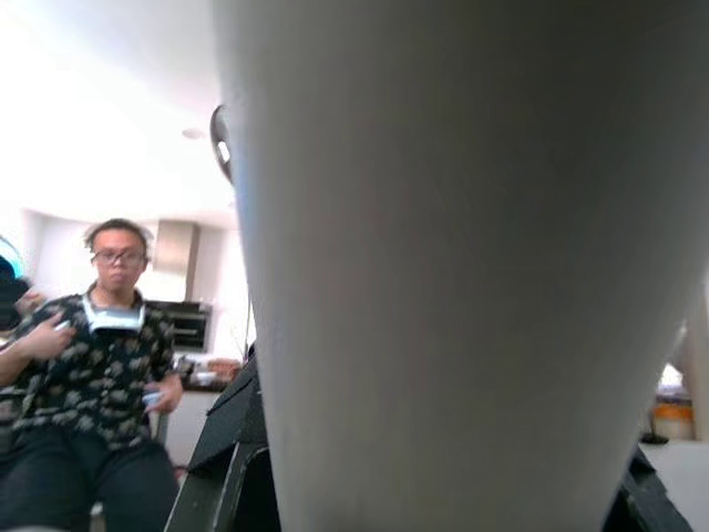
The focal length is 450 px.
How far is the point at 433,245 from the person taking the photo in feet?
0.14

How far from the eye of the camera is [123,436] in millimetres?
1160

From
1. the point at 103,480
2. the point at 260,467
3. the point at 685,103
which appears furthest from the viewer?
the point at 103,480

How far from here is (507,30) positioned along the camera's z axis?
0.04 metres

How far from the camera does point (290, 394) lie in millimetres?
58

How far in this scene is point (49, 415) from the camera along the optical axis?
44.51 inches

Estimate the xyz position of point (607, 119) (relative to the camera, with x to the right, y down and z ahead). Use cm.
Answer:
(2.3, -1.3, 4.0)

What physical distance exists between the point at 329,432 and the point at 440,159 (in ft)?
0.12

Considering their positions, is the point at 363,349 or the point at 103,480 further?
the point at 103,480

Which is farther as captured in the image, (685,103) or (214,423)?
(214,423)

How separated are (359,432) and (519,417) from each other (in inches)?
0.74

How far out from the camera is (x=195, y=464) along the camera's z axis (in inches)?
2.62

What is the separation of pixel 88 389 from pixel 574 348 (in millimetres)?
1374

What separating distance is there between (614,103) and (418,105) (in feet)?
0.06

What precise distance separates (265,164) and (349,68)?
0.047ft

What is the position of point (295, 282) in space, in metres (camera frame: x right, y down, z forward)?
(-0.007, 0.002, 0.051)

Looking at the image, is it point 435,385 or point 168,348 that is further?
point 168,348

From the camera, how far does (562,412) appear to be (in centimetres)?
5.2

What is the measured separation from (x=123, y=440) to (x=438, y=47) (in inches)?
53.50

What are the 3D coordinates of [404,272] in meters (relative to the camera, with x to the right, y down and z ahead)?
(0.005, 0.001, 0.045)

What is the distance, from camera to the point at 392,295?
0.05 m

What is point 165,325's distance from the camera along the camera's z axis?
134.1cm

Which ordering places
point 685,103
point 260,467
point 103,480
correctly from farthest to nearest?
point 103,480 → point 260,467 → point 685,103
